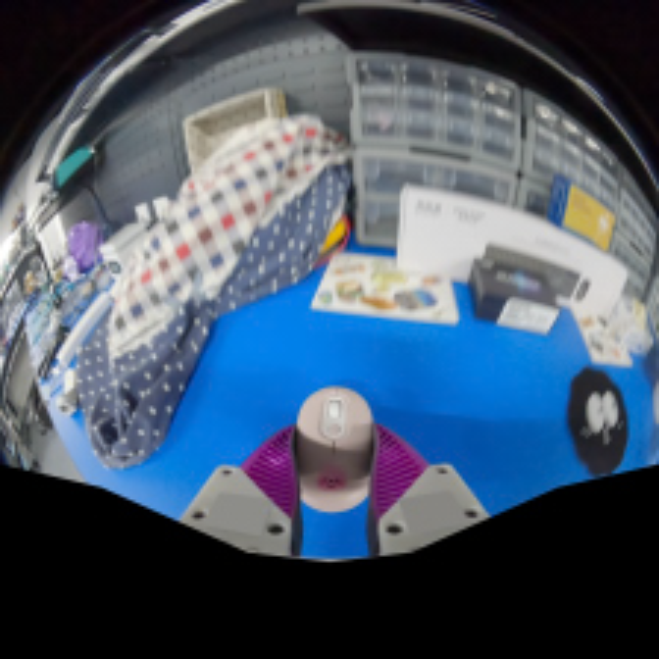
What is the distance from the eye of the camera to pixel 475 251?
34.8 centimetres

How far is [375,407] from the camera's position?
0.256 metres

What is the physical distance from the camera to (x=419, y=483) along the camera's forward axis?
0.087 metres

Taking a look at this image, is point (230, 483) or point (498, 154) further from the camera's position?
point (498, 154)

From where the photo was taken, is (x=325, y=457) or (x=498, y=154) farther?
(x=498, y=154)

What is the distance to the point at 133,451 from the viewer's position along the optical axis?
0.654ft

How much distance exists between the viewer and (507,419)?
22.2 centimetres

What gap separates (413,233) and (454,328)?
157 millimetres

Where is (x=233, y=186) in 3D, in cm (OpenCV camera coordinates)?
(-13.4, -19.7, 30.1)

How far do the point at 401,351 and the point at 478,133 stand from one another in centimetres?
37.0

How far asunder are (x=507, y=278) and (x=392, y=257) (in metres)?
0.215

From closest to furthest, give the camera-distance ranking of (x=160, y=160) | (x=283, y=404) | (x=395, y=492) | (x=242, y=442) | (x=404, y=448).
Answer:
(x=395, y=492), (x=404, y=448), (x=242, y=442), (x=283, y=404), (x=160, y=160)

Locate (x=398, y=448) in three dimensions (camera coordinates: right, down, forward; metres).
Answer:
(0.036, 0.062, 0.121)

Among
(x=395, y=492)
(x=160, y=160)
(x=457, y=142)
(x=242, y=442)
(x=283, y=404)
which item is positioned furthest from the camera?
(x=160, y=160)

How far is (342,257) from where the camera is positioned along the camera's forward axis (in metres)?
0.464

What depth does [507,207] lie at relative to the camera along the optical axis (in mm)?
315

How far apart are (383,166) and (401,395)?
0.353 meters

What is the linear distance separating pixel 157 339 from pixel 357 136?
1.421 ft

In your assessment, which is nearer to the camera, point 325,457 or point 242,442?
point 325,457

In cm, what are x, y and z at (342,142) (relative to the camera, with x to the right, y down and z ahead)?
(2.5, -37.0, 41.3)

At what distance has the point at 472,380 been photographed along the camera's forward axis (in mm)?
264

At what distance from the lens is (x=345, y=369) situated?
0.962 ft

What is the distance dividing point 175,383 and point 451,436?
0.315 meters
